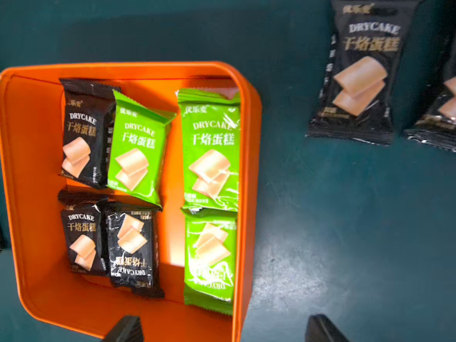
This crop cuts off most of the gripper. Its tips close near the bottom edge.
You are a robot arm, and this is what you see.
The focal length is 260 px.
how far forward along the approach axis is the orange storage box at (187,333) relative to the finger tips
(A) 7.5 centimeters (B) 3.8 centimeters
A
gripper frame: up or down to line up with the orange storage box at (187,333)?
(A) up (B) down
B
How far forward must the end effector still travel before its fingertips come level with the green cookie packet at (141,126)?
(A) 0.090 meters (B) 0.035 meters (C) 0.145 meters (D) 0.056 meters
C
